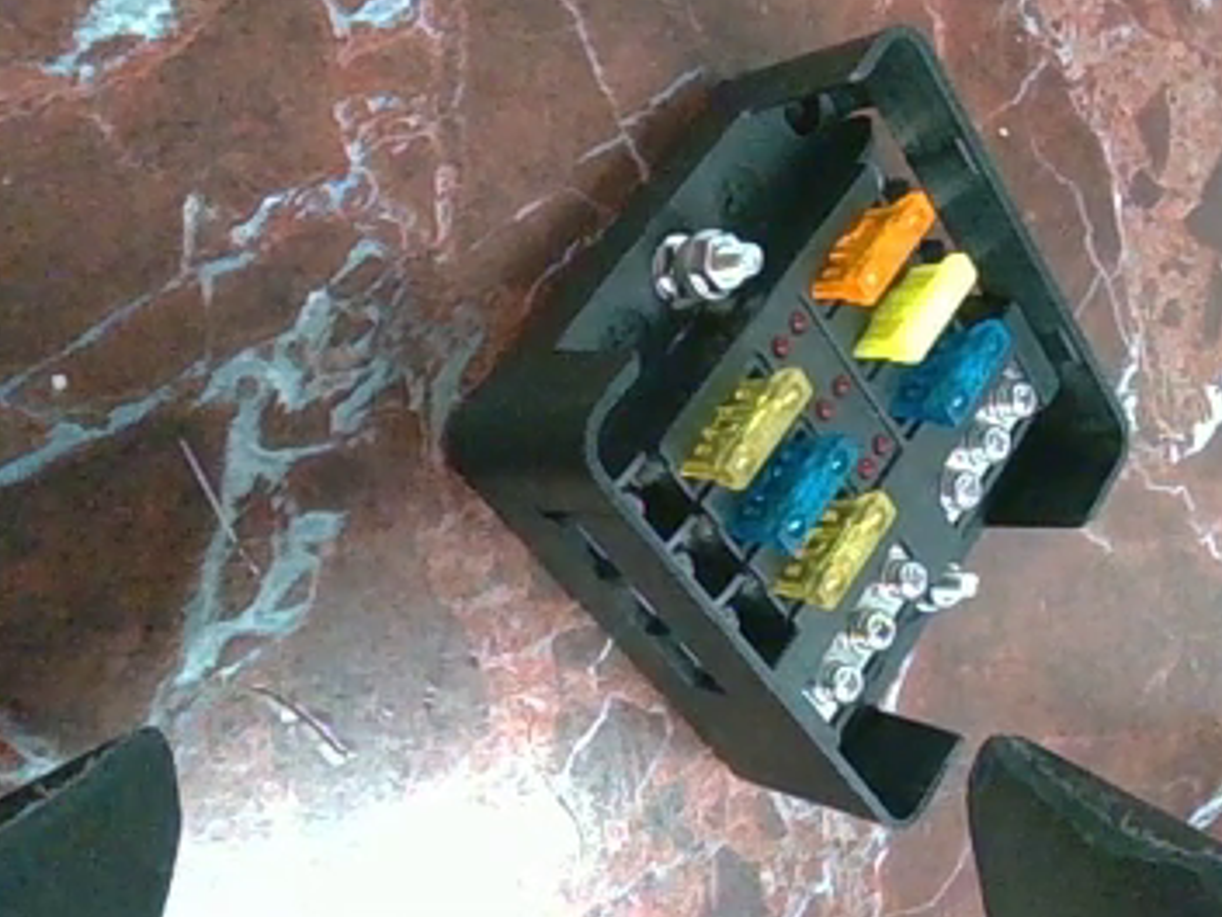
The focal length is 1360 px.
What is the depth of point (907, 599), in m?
0.209
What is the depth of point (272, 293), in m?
0.171
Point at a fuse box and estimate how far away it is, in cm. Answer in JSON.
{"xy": [817, 373], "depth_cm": 19.4}
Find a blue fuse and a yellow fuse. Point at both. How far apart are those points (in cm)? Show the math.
Blue fuse: at (807, 470), depth ≈ 18.6 cm
Yellow fuse: at (762, 411), depth ≈ 17.9 cm
Difference in the image plane ≈ 1.0 cm
Depth difference = 18.6 − 17.9 = 0.7 cm
Distance = √(difference in the image plane² + depth difference²) = √(1.0² + 0.7²) = 1.2 cm
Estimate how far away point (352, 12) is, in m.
0.174
